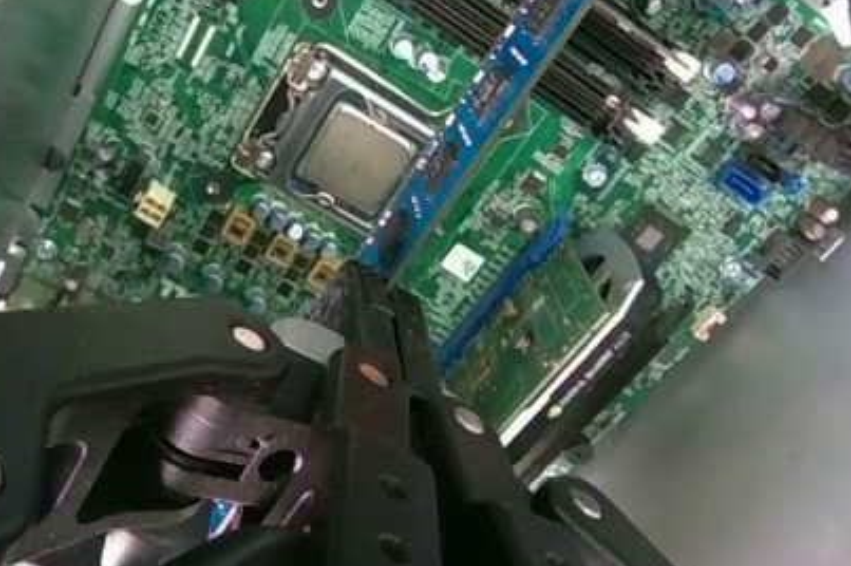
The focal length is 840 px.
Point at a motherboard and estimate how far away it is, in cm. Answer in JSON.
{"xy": [322, 11], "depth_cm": 27.4}
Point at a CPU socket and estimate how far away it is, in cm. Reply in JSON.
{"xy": [336, 138], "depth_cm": 29.1}
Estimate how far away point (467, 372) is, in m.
0.310
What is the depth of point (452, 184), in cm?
17.4
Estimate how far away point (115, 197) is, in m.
0.311
